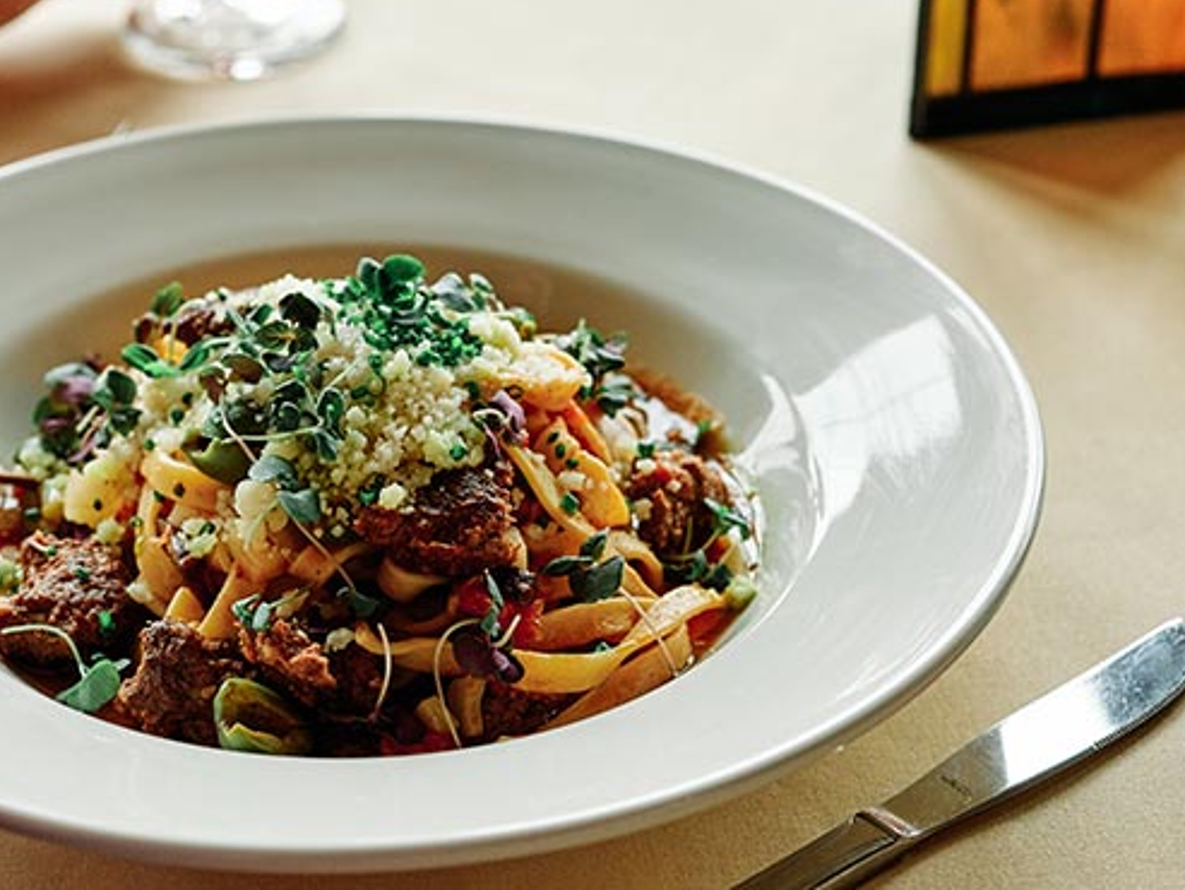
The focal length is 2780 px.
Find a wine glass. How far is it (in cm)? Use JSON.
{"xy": [231, 20], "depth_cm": 87.9}
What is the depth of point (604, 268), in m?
0.686
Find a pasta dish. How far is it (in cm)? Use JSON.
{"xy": [364, 523], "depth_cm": 56.3}
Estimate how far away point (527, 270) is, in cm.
69.6
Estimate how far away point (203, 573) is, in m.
0.595
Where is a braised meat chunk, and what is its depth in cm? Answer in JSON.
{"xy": [66, 602], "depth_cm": 58.3}
